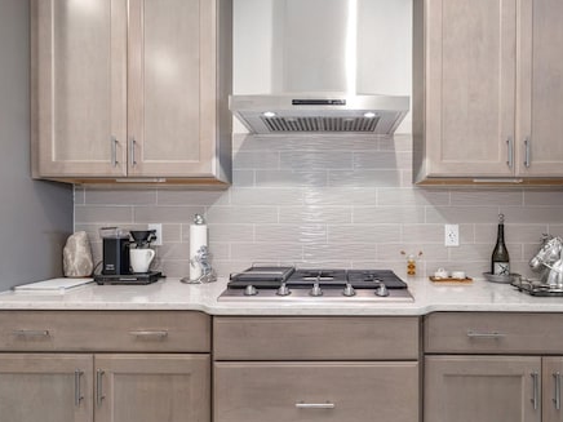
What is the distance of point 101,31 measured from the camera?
2289mm

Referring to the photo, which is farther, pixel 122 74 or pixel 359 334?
pixel 122 74

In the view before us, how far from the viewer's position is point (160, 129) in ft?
7.45

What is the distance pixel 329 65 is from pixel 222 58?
530 mm

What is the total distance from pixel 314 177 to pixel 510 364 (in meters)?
1.35

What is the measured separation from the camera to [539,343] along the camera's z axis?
5.67ft

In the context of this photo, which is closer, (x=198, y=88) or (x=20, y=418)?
(x=20, y=418)

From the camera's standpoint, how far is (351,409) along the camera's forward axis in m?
1.76

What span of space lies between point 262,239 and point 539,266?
4.56ft

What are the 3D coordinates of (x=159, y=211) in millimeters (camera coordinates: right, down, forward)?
(-654, 3, 2648)

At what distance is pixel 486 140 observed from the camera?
6.96ft

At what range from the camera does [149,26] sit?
2269mm

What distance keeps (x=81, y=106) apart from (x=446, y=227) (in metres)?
1.90

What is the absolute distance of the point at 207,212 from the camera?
2.62m

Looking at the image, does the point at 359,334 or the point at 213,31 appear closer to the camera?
the point at 359,334

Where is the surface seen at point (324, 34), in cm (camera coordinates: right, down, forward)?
(21, -83, 227)

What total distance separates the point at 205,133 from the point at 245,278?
69 centimetres

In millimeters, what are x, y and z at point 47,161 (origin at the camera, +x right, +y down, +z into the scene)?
(-1069, -222, 2301)

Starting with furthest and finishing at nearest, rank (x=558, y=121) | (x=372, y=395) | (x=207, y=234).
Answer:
(x=207, y=234) → (x=558, y=121) → (x=372, y=395)

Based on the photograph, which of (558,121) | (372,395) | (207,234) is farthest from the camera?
(207,234)

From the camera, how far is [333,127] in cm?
244

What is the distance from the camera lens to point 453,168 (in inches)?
84.1

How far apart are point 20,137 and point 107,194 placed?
540 mm
